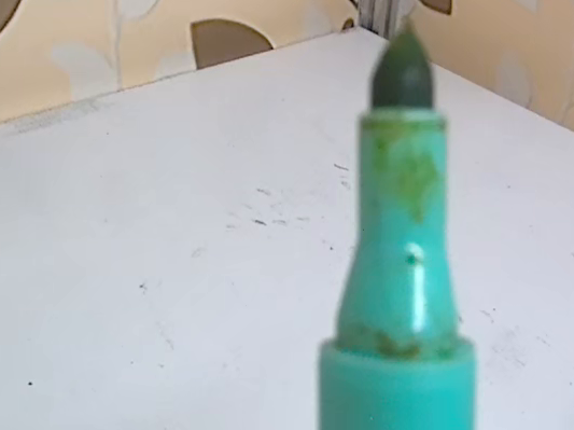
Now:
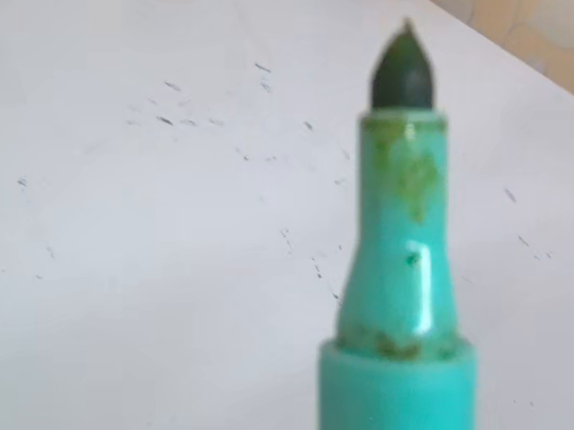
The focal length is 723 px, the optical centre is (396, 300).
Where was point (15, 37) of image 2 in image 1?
[129, 163]
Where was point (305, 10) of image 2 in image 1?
hidden
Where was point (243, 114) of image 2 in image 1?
[327, 210]
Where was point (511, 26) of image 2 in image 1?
[568, 104]
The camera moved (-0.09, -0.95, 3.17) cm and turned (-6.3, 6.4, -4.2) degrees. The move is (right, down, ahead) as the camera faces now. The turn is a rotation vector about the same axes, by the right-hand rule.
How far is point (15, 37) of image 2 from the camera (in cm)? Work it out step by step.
In image 1: (129, 163)
Lens distortion: small, but non-square pixels can throw off triangulation
Depth ≈ 45.9 cm
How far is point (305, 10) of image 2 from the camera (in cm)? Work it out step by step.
In image 1: hidden, so can't triangulate
Depth ≈ 58.5 cm
